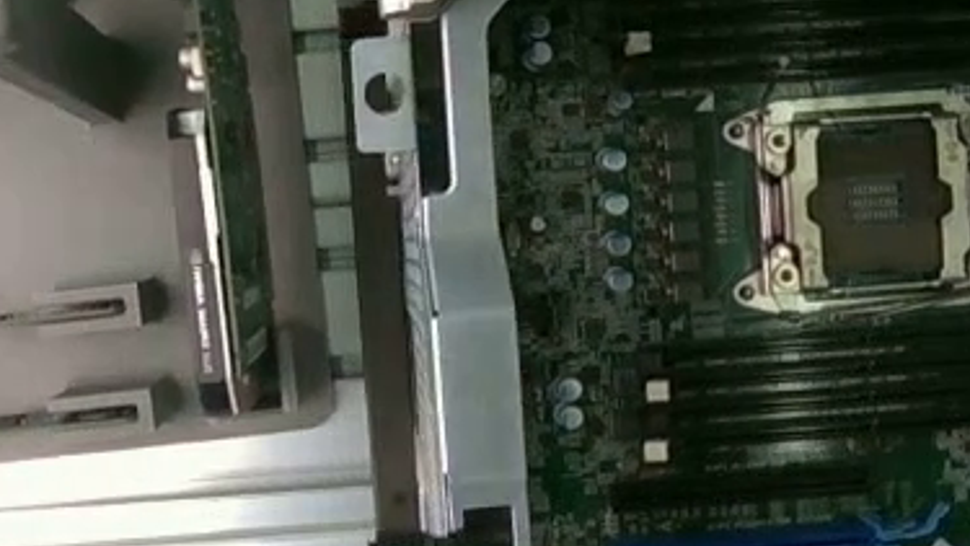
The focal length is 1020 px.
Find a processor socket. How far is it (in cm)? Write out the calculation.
Position in the image: (878, 205)
Edge pixels: (865, 96), (878, 308)
Size in pixels = √((878 − 865)² + (308 − 96)²) = 212 px
Actual size ≈ 7.4 cm
Distance from the camera = focal length × actual size / size in pixels = 1020 × 7.4 / 212 = 35.6 cm
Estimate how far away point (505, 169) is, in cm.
35.4
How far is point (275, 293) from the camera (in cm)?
36.4
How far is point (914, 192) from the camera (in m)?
0.353
